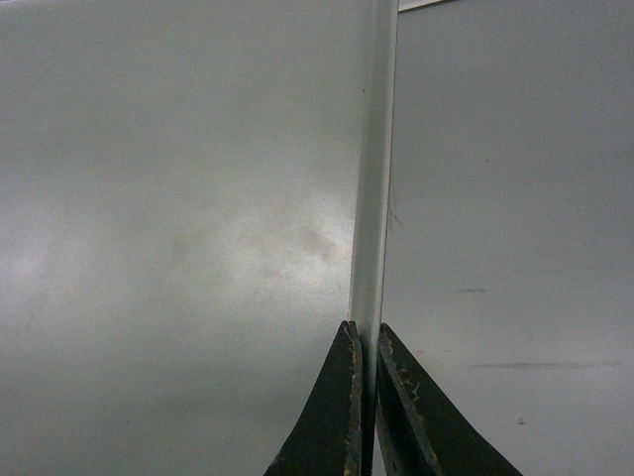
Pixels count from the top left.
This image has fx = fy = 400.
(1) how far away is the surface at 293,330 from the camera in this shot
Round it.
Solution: 11 cm.
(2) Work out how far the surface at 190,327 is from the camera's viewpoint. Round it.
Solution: 12 cm.
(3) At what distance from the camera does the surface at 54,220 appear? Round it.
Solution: 14 cm.
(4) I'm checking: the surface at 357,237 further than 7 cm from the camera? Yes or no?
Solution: Yes.
